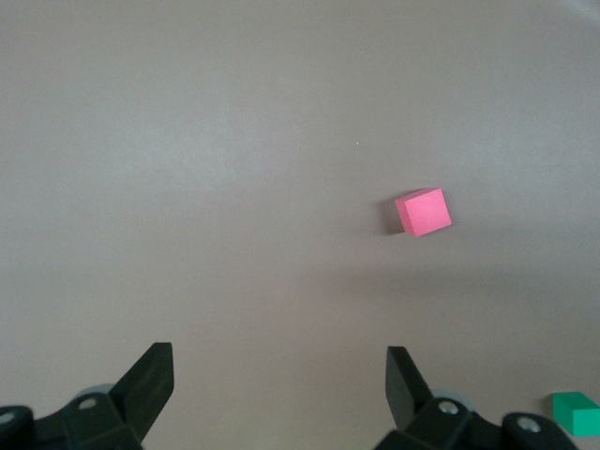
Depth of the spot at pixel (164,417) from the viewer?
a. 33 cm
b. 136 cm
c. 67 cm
c
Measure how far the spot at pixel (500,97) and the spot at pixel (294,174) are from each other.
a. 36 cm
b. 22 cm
a
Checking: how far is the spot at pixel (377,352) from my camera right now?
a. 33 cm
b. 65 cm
b
